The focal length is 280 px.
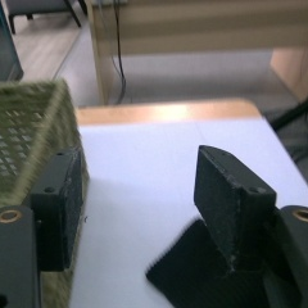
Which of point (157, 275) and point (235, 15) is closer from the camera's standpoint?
point (157, 275)

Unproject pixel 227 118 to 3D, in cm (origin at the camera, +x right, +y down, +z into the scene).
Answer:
(9.6, -4.7, 38.5)

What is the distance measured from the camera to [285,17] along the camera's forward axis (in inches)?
55.56

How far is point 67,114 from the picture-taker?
219 millimetres

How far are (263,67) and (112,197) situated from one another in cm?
207.1

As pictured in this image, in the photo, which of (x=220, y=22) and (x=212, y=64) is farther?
(x=212, y=64)

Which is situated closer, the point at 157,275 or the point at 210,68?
the point at 157,275

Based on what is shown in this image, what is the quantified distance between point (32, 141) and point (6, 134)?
0.082 ft

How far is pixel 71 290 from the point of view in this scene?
0.688 ft

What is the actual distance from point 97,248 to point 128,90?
1779mm

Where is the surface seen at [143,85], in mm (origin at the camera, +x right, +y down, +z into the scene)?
(-82, -484, 1975)

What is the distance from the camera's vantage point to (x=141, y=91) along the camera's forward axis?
1.914 metres

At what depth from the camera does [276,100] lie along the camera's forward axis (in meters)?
1.745

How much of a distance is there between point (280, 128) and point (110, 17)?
0.961 metres

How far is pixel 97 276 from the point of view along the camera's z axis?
22.0 cm

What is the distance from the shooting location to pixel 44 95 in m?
0.229

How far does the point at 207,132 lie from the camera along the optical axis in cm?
36.3
